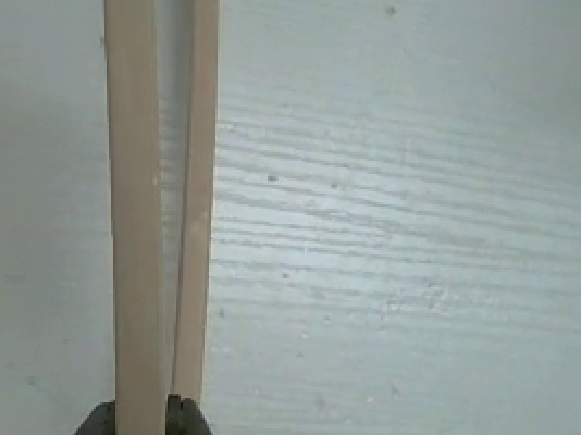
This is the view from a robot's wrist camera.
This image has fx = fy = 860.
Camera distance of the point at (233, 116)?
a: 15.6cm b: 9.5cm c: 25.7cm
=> c: 25.7cm
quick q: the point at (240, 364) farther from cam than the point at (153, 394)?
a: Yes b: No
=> a: Yes
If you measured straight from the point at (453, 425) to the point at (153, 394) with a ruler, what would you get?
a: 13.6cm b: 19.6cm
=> a: 13.6cm
